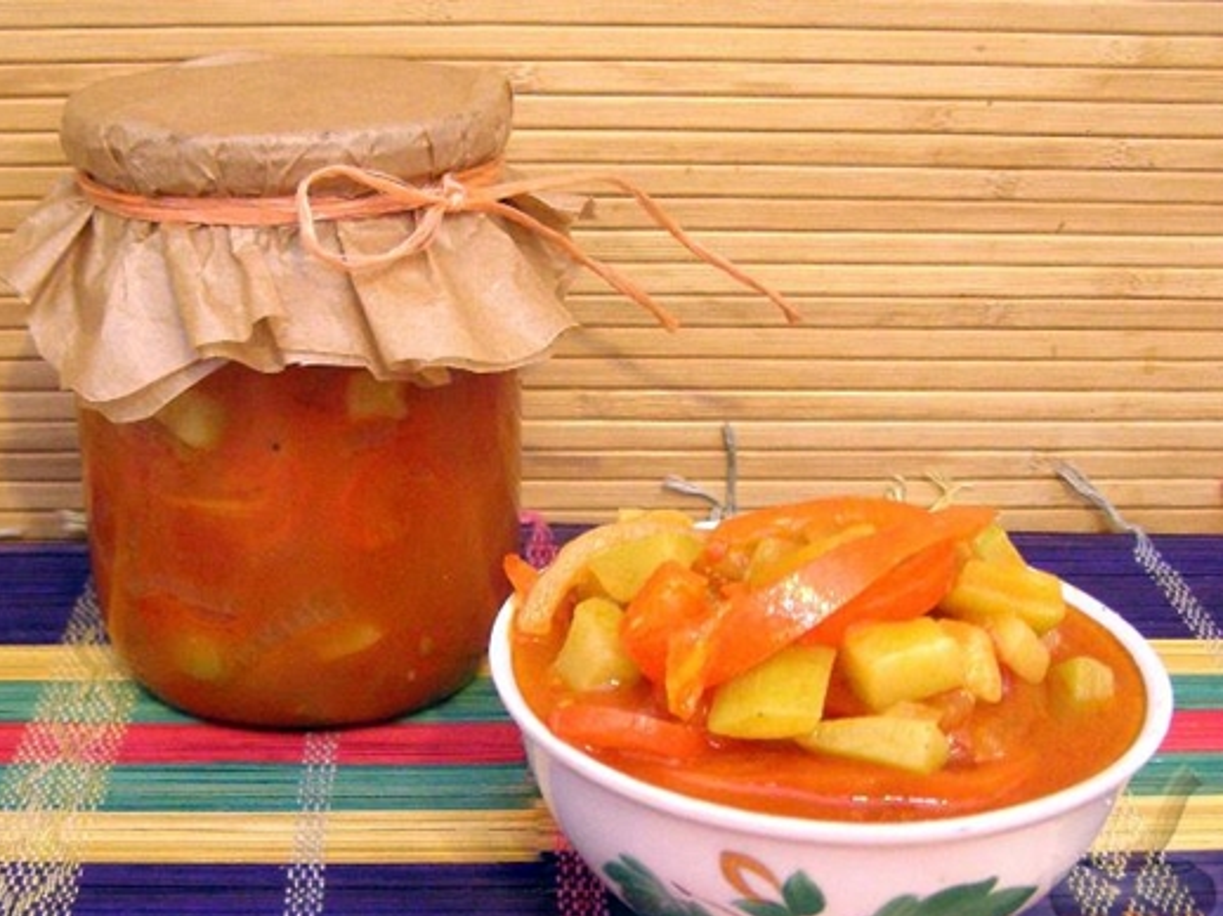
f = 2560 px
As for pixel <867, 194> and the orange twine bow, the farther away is pixel <867, 194>.
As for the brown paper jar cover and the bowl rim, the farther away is the brown paper jar cover.
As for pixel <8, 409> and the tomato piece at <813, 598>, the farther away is pixel <8, 409>.
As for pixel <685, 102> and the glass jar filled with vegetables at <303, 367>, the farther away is pixel <685, 102>.
